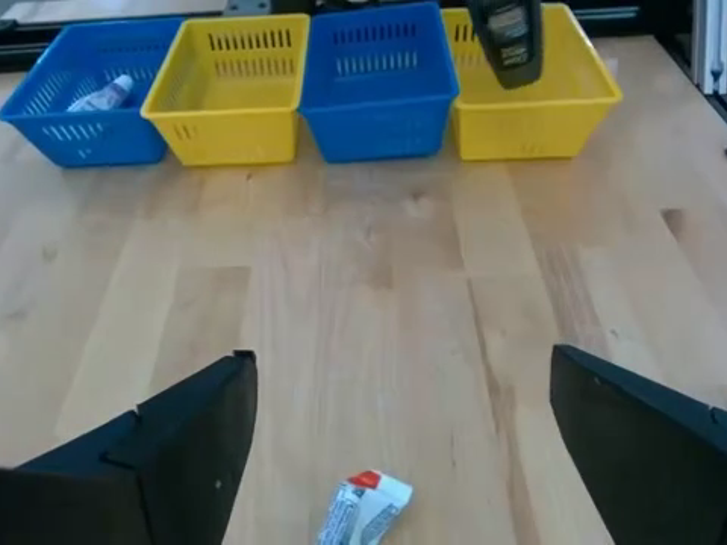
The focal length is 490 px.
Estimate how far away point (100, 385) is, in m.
0.275
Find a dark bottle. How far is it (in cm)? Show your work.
Position in the image: (508, 23)
Edges: (482, 44), (541, 44)
Size in pixels = 541 - 482 = 59 px
True size: about 4.0 cm
Distance from the camera = focal length * true size / size in pixels = 490 * 4.0 / 59 = 33.2 cm
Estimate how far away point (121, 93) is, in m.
0.448
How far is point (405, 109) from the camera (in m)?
0.334
